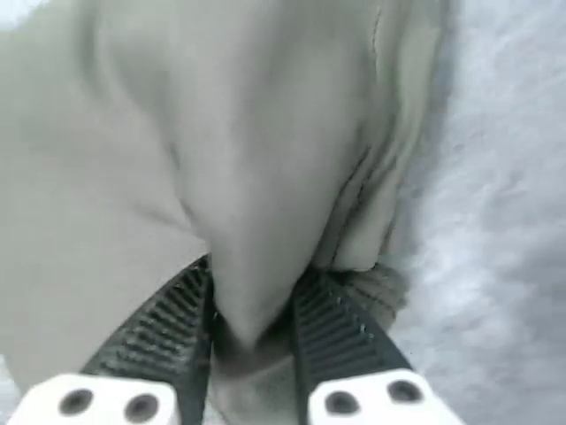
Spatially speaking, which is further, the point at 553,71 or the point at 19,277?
the point at 19,277

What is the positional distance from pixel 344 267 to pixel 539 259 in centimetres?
6.8

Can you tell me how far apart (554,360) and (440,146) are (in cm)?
9.2

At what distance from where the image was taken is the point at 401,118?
0.405ft

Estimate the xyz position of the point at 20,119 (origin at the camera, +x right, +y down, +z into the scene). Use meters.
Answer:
(-0.093, -0.031, 0.147)

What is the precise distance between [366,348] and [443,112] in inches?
3.26

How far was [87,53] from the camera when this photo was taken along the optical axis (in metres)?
0.14

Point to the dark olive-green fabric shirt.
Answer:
(221, 133)

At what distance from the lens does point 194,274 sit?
0.379ft

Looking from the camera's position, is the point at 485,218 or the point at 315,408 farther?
the point at 485,218

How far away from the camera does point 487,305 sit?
0.15 metres

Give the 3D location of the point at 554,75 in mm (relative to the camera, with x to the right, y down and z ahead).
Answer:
(86, -40, 125)

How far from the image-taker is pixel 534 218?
13.5 centimetres

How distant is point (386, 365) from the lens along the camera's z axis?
84mm

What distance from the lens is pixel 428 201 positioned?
5.49 inches

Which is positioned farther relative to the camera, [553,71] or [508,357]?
[508,357]

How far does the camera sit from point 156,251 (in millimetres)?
152

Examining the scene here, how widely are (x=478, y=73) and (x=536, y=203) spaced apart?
0.155ft
